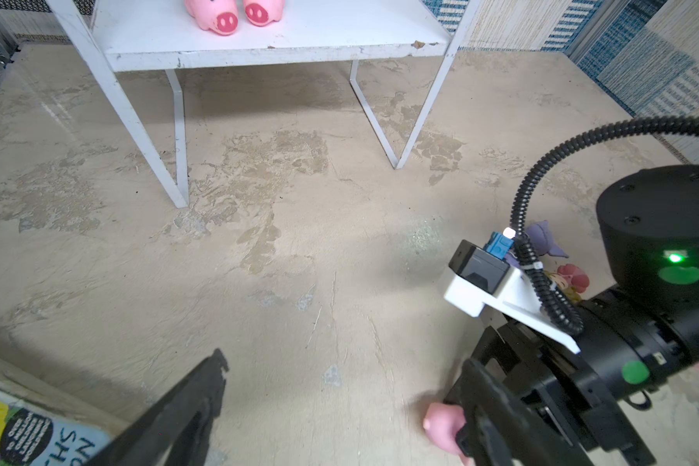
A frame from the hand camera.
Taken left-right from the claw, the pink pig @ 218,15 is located 3.3 inches to the left.
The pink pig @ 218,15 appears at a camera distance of 7.2 inches.
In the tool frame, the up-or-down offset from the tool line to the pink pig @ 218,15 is 5.1 inches up.
